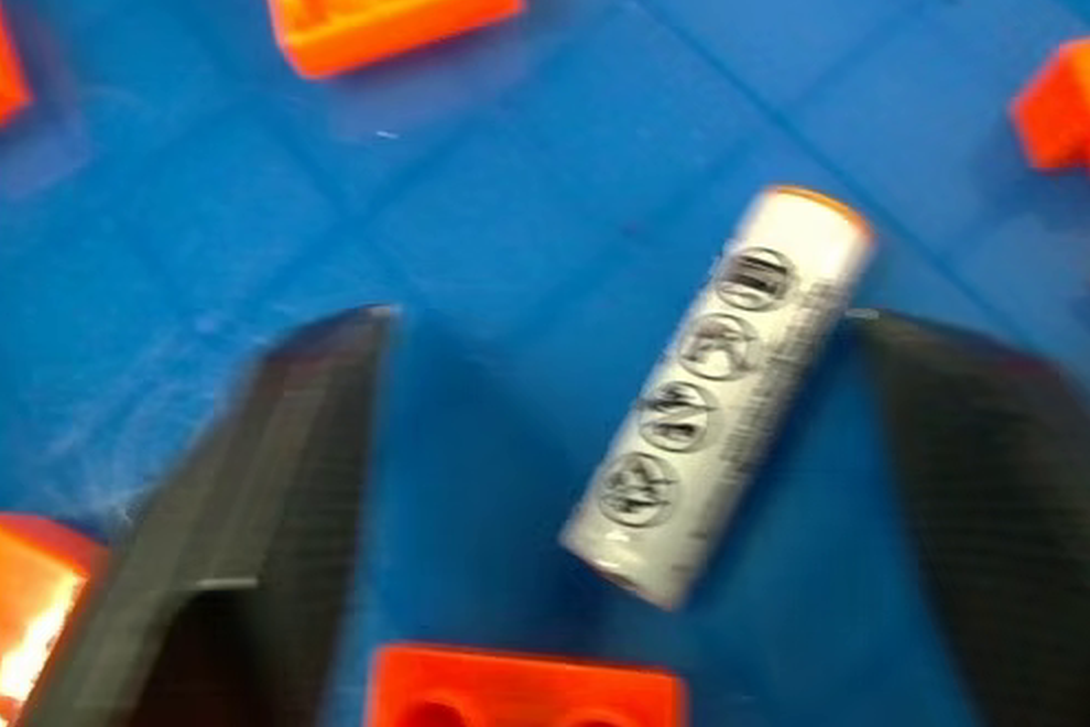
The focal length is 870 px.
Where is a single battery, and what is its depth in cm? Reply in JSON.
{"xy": [721, 399], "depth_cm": 9.5}
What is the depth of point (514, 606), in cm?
10.2
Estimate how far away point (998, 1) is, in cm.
12.0
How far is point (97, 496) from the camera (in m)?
0.113
